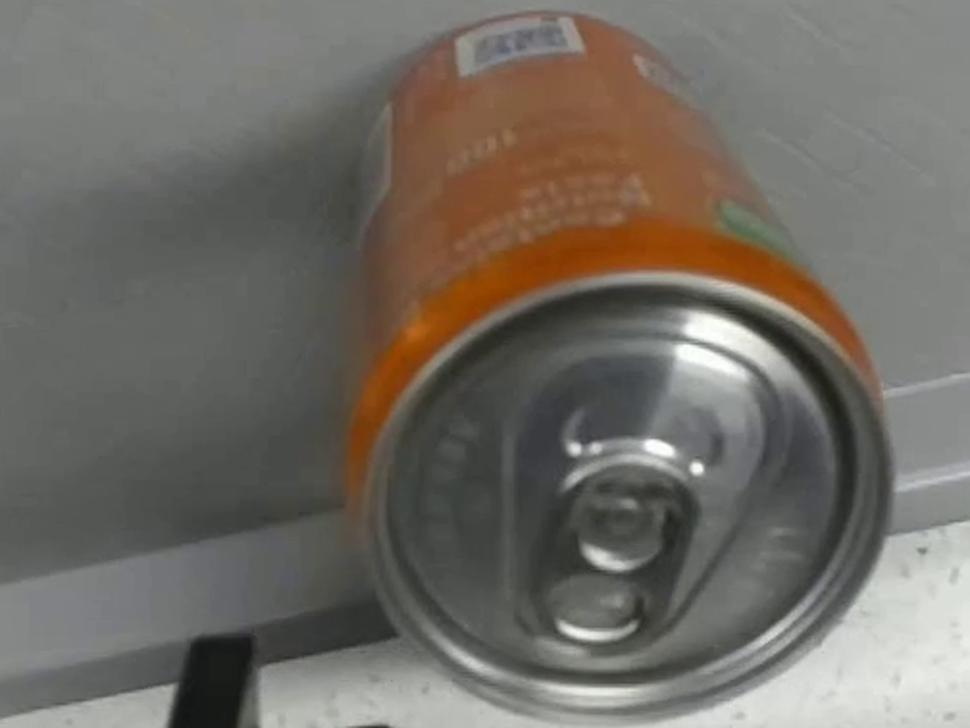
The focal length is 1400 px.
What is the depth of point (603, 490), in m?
0.14
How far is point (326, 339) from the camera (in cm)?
24.6
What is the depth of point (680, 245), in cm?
13.5
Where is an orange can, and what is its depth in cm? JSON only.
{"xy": [620, 443], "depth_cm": 13.9}
